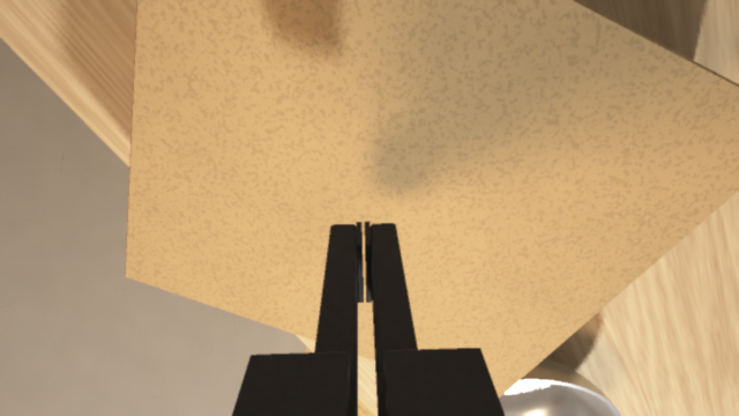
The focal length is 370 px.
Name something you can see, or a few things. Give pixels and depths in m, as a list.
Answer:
- box (428, 140): 0.147 m
- bowl (554, 394): 0.332 m

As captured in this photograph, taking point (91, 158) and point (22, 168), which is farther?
point (91, 158)

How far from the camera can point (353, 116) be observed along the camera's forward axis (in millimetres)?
144

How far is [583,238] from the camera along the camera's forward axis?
0.542ft

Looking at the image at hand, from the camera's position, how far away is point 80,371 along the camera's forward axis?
1.548 ft

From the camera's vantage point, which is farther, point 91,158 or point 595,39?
point 91,158

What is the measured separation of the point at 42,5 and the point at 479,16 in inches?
9.17

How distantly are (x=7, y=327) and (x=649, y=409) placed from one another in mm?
689

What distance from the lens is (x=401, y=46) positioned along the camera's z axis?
129 millimetres

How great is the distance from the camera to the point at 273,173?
0.162 metres

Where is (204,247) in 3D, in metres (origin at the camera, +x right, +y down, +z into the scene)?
(-0.085, 0.020, 0.189)

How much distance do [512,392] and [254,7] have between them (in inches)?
14.34

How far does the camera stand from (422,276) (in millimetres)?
186

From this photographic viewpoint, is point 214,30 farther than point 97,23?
No

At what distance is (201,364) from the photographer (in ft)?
2.045

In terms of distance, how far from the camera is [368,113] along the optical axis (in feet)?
0.470

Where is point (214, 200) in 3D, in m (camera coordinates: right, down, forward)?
(-0.073, -0.004, 0.172)

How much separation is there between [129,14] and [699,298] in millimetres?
411
